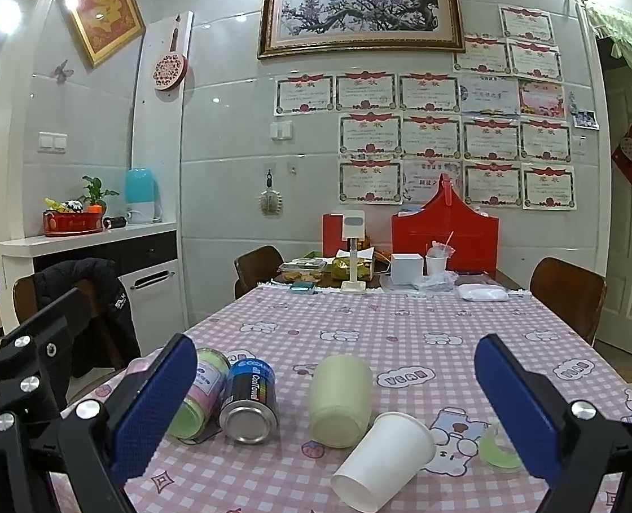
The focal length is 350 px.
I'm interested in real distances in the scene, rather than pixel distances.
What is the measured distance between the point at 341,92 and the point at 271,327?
1.141m

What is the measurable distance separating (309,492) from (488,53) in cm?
168.2

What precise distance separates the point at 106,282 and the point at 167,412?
3.815ft

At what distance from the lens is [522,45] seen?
1.185 meters

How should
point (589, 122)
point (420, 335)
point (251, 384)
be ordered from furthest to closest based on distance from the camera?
point (589, 122) > point (420, 335) > point (251, 384)

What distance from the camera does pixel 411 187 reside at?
143.0 cm

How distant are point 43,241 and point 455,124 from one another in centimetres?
169.1

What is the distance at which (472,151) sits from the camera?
134.1 cm

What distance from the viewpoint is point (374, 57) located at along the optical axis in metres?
1.368

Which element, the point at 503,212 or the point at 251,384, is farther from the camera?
the point at 503,212

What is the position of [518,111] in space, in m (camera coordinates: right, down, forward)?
(0.890, -0.636, 1.255)

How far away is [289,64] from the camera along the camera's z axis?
1463 mm

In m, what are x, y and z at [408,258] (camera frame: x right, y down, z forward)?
(0.293, 0.007, 1.077)

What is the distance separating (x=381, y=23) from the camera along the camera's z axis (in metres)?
1.315

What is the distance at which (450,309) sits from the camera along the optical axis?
82.1 centimetres

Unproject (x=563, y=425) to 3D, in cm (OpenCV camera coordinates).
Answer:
(5.8, 4.2, 6.1)

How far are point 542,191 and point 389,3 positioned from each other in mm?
1123

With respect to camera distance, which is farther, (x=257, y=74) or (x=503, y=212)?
(x=257, y=74)

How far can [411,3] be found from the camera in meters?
1.261

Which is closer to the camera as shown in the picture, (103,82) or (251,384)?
(251,384)

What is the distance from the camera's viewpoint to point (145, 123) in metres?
1.655

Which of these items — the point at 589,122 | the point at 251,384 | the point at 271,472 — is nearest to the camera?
the point at 271,472

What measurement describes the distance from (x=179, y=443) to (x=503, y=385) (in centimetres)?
38.4
